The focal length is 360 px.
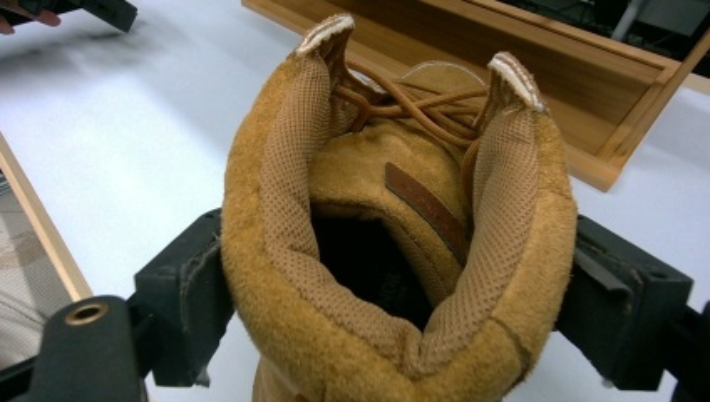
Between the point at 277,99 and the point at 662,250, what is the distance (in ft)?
0.920

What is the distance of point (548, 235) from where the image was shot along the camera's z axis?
0.065m

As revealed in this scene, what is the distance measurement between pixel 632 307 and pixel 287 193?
6.4 cm

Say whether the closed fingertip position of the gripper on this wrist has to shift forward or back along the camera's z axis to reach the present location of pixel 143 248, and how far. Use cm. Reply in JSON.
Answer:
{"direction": "forward", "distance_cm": 12.2}

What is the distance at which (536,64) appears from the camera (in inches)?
14.67

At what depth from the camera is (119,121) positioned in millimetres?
316

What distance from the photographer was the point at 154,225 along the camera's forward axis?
24.6 centimetres

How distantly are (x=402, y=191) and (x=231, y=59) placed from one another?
35.5 cm

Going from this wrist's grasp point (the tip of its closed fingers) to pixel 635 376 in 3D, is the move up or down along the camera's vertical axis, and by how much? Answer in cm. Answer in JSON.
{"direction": "down", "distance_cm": 2.3}

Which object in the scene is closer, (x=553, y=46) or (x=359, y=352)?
(x=359, y=352)

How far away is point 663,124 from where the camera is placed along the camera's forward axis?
12.78 inches

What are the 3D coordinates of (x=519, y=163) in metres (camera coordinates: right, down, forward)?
(0.033, -0.008, 0.072)

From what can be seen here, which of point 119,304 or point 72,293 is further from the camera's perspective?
point 72,293

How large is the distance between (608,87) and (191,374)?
0.419 m

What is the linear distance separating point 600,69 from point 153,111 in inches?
17.23

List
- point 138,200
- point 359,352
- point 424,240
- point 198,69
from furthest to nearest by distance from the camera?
point 198,69 > point 138,200 > point 424,240 > point 359,352

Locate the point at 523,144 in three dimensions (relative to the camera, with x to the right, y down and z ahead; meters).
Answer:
(0.035, -0.012, 0.074)

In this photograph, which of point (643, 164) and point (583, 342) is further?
point (643, 164)

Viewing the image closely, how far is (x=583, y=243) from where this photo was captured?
0.245 feet

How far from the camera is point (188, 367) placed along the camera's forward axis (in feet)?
0.213

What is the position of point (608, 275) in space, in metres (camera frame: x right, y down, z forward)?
(0.047, 0.014, 0.067)

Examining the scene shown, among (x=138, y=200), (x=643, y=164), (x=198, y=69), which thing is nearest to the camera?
(x=138, y=200)

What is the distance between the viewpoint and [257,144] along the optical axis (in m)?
0.072

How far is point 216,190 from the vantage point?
267 millimetres

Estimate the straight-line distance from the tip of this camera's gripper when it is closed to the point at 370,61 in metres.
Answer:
0.300

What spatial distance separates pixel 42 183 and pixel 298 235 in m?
0.301

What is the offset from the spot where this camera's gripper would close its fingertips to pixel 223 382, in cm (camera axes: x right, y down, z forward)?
(-7.5, 8.4, 7.2)
